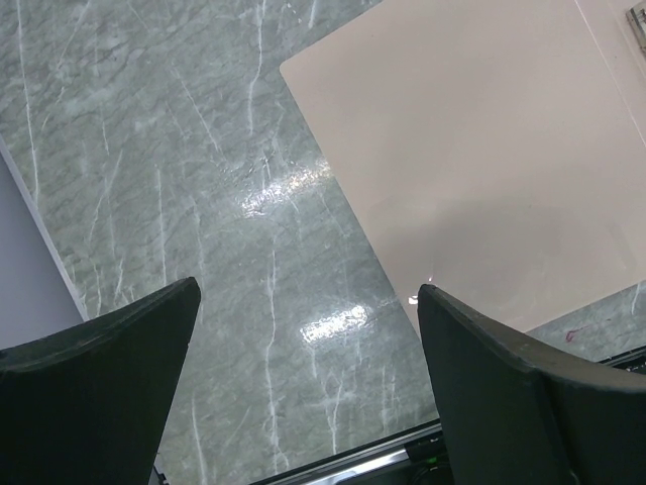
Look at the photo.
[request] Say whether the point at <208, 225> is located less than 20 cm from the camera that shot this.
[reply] No
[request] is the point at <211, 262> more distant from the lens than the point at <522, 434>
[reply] Yes
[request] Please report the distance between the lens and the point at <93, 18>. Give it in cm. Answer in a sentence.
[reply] The estimated depth of the point at <93, 18> from the camera is 35.7 cm.
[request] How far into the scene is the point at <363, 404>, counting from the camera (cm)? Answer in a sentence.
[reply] As far as I can tell, the point at <363, 404> is 36.8 cm from the camera.
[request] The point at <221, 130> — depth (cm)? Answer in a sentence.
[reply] The point at <221, 130> lies at roughly 35.5 cm from the camera.
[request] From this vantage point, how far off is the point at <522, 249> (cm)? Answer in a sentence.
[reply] The distance from the camera to the point at <522, 249> is 33.7 cm.
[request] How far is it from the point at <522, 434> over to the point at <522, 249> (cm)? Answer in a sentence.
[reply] The segment joining the point at <522, 434> and the point at <522, 249> has a length of 29.9 cm.
